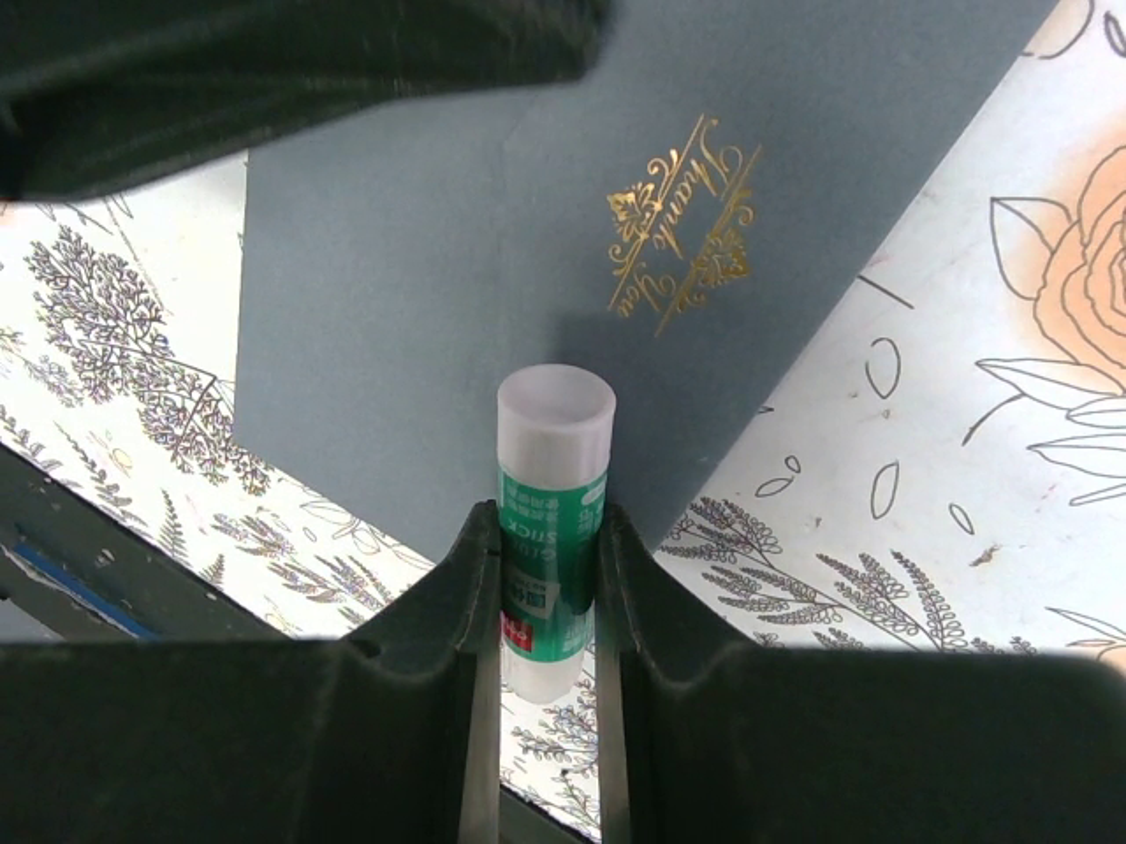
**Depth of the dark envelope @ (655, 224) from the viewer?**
11.2 cm

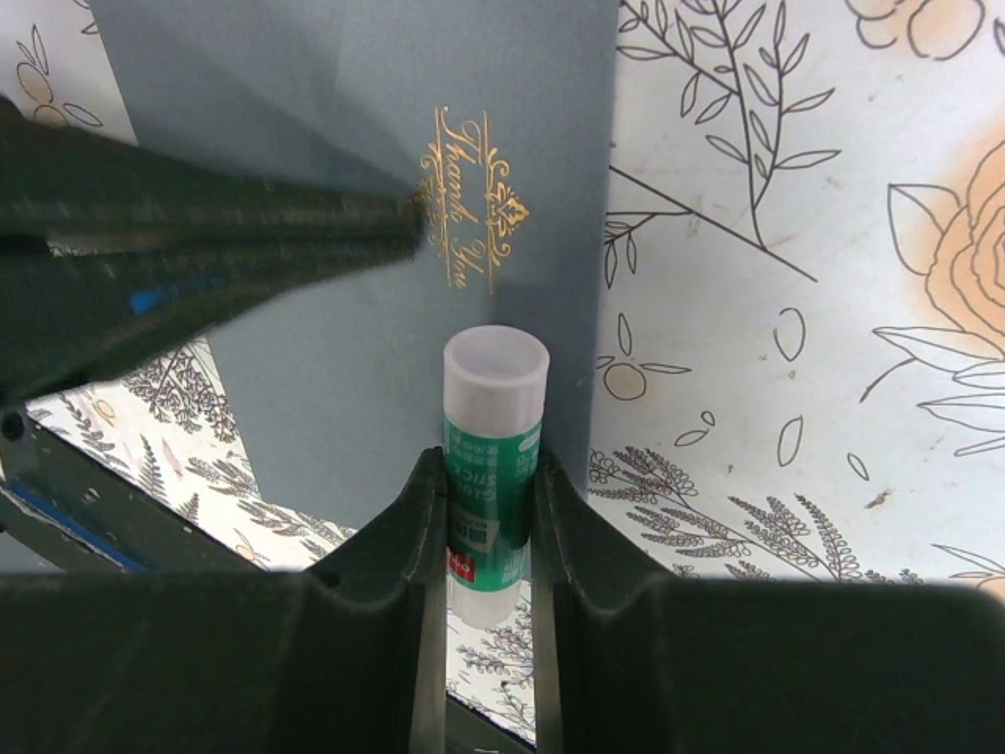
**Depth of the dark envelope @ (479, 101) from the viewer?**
10.7 cm

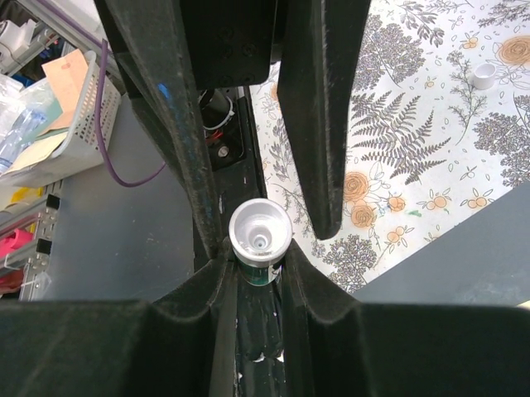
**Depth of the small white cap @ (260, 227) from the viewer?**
10.2 cm

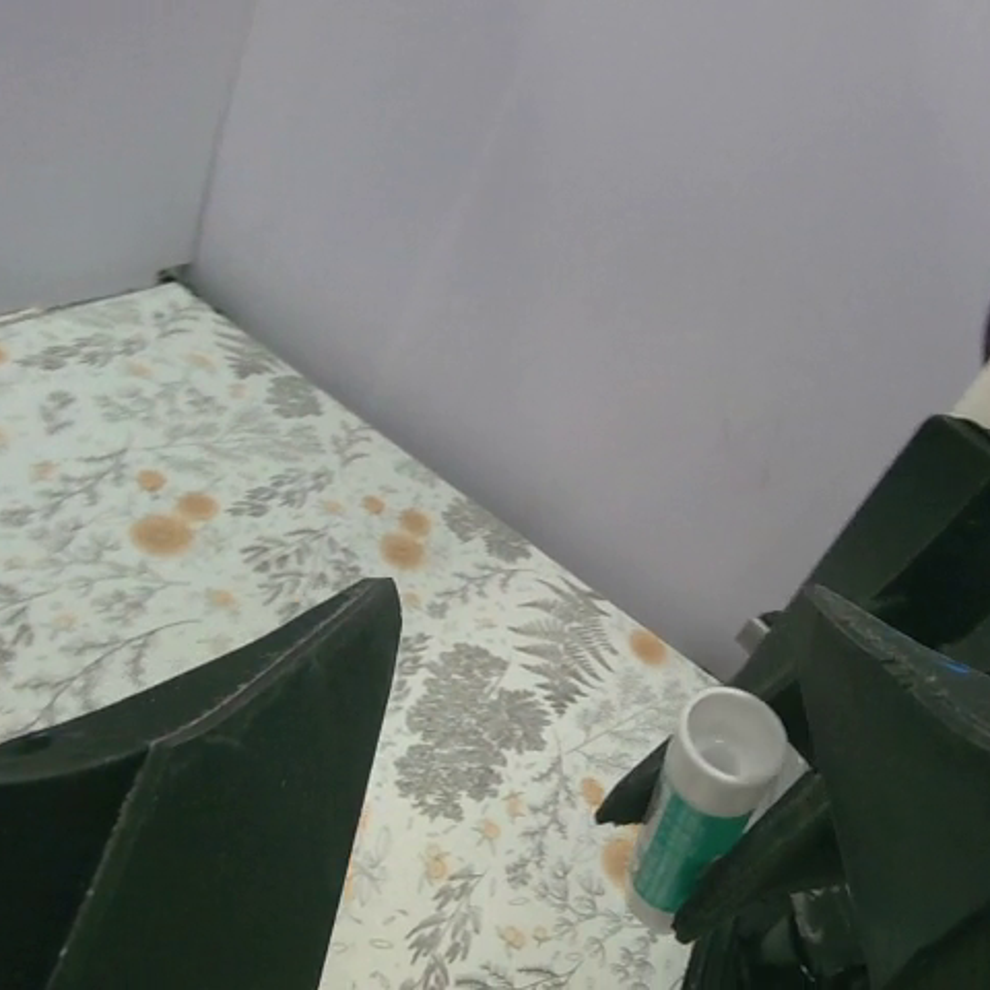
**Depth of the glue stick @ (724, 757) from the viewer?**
14.0 cm

